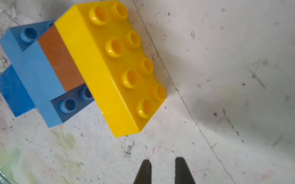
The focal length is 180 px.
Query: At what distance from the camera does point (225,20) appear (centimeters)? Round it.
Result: 8 centimeters
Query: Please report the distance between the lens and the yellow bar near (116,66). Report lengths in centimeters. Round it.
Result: 9 centimeters
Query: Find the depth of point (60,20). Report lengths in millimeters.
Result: 91 millimeters
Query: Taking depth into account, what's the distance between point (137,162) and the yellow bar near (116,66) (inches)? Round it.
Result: 4 inches
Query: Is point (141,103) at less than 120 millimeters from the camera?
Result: yep
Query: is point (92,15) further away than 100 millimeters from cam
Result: nope
